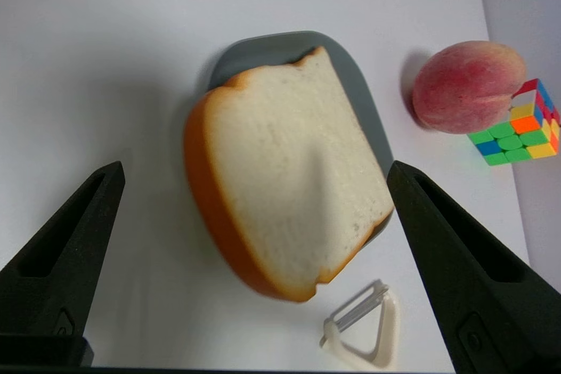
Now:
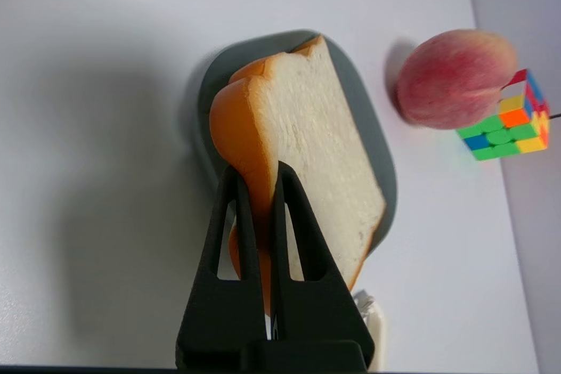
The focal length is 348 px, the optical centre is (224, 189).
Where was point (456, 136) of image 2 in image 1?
[469, 141]
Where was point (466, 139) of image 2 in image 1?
[478, 144]
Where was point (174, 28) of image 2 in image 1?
[215, 37]
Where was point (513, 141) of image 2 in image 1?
[524, 147]
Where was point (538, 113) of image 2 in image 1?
[549, 121]
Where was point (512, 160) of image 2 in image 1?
[523, 165]
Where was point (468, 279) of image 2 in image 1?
hidden
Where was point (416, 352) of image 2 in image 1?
[427, 342]
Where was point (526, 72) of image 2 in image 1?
[536, 81]
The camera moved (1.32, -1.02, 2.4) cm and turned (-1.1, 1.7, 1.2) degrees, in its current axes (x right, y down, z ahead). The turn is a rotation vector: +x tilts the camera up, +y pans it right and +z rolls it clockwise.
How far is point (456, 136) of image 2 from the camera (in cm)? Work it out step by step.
Same point in image 1: (469, 141)
Lens distortion: small
Without the rotation = (469, 141) rotated by (1.1, -1.7, -1.2) degrees = (453, 130)
Parallax in y = 130 − 136 = -6 px, too small to triangulate
Depth ≈ 37.3 cm
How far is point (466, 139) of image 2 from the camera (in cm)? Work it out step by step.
Same point in image 1: (478, 144)
Lens distortion: small
Without the rotation = (478, 144) rotated by (1.1, -1.7, -1.2) degrees = (462, 133)
Parallax in y = 133 − 139 = -6 px, too small to triangulate
Depth ≈ 37.4 cm
